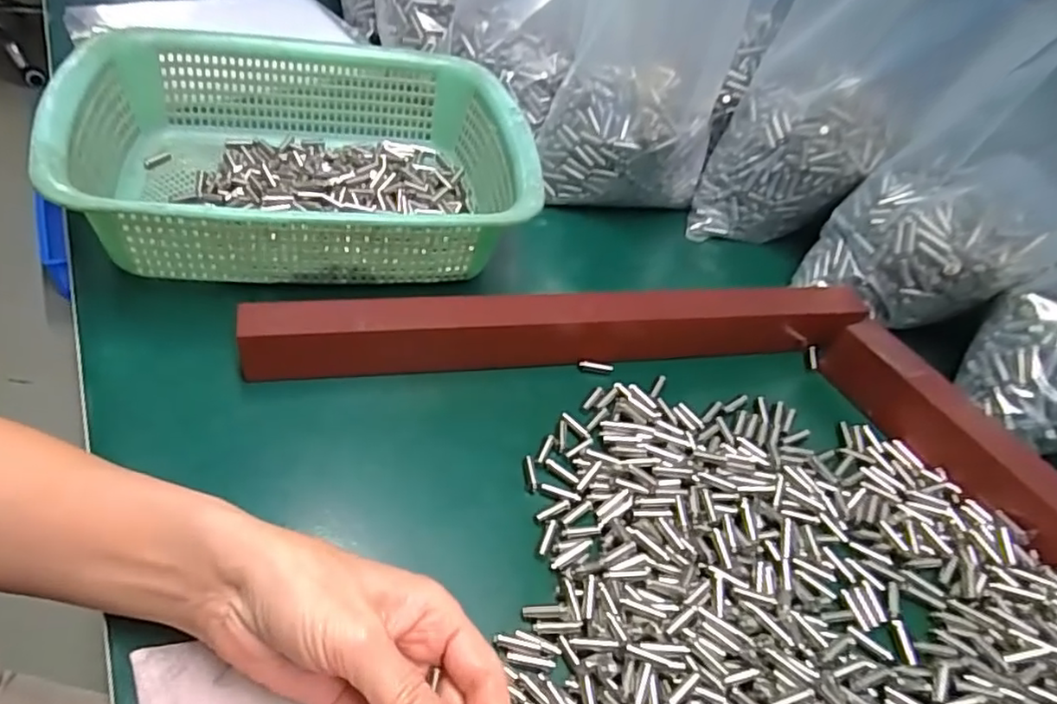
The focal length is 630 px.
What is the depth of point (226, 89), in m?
0.402
